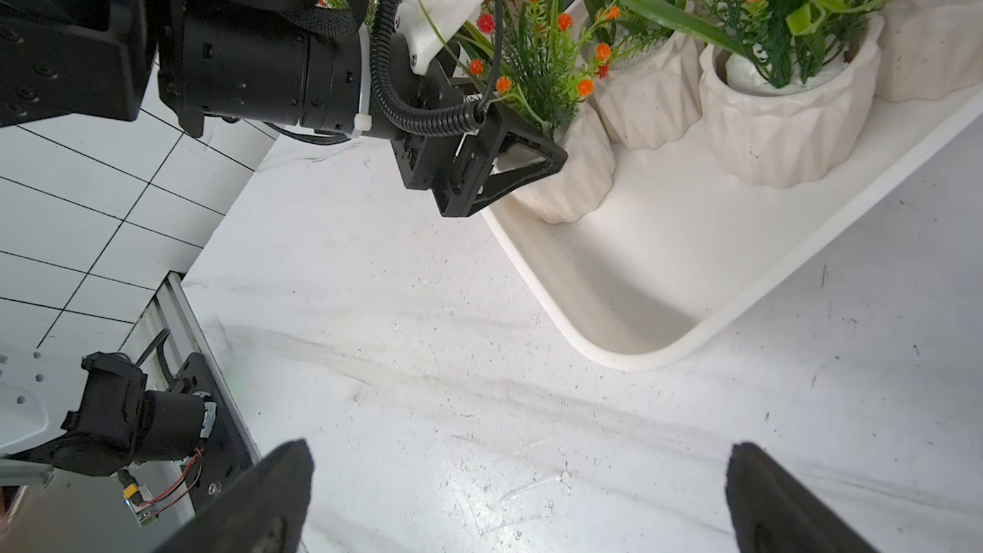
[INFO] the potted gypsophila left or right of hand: Right.
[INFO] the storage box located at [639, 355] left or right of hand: Right.
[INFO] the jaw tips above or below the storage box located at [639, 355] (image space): Below.
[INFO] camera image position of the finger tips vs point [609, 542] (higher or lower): Higher.
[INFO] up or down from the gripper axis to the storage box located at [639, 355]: Down.
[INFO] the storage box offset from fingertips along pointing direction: 10.4 centimeters.
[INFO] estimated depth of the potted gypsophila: 31.8 centimeters.
